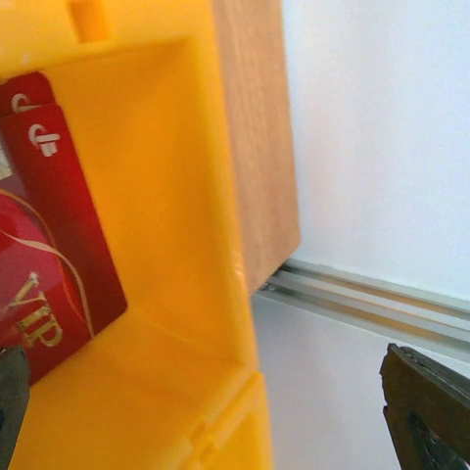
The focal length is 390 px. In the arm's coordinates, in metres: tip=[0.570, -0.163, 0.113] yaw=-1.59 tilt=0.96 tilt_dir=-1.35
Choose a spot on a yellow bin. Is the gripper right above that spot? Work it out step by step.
Yellow bin: pixel (174, 293)
Where the gripper would land: (53, 302)
Error right in the picture ≈ 0.023 m
Error up in the picture ≈ 0.004 m
Picture right, in the arm's axes = (cos(yaw), sin(yaw)) = (cos(-1.59), sin(-1.59)) = (-0.019, -1.000)
Picture up, in the arm's axes = (-sin(yaw), cos(yaw)) = (1.000, -0.019)
Move = error right × picture right + error up × picture up = 0.023 × (-0.019, -1.000) + 0.004 × (1.000, -0.019) = (0.004, -0.023) m
Target = tip + move = (0.570, -0.163) + (0.004, -0.023) = (0.574, -0.186) m
Length of the move = √(0.004² + (-0.023)²) = 0.023 m
Lined up (within 0.02 m)? 0.023 ≥ 0.02, so no
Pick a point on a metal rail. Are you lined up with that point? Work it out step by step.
Metal rail: pixel (380, 304)
Where the gripper would land: (53, 302)
Error right in the picture ≈ 0.224 m
Error up in the picture ≈ -0.069 m
Picture right, in the arm's axes = (cos(yaw), sin(yaw)) = (cos(-1.59), sin(-1.59)) = (-0.019, -1.000)
Picture up, in the arm's axes = (-sin(yaw), cos(yaw)) = (1.000, -0.019)
Move = error right × picture right + error up × picture up = 0.224 × (-0.019, -1.000) + (-0.069) × (1.000, -0.019) = (-0.073, -0.223) m
Target = tip + move = (0.570, -0.163) + (-0.073, -0.223) = (0.497, -0.386) m
Length of the move = √((-0.073)² + (-0.223)²) = 0.235 m
Lined up (within 0.02 m)? 0.235 ≥ 0.02, so no
